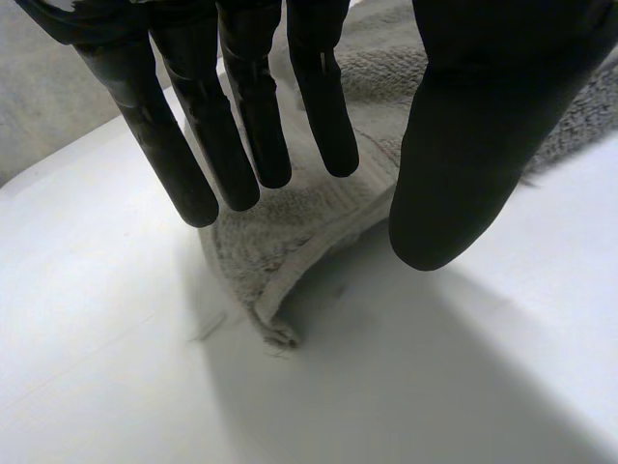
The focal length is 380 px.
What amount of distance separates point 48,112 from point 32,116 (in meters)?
0.023

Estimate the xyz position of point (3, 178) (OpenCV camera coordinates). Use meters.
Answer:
(-0.482, -0.089, 0.591)

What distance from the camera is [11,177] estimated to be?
23.38 inches

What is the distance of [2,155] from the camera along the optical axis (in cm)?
57.8

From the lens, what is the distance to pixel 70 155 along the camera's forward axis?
53.8 cm

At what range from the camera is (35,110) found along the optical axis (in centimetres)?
56.8

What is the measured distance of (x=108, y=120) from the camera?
609 millimetres

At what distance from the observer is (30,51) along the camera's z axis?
0.534m

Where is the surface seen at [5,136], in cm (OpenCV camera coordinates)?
(-46.1, -14.9, 56.9)

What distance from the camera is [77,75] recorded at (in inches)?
22.32

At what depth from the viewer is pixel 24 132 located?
1.890ft

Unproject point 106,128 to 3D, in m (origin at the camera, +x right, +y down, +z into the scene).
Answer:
(-0.308, -0.162, 0.570)

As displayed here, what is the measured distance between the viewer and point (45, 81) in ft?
1.824
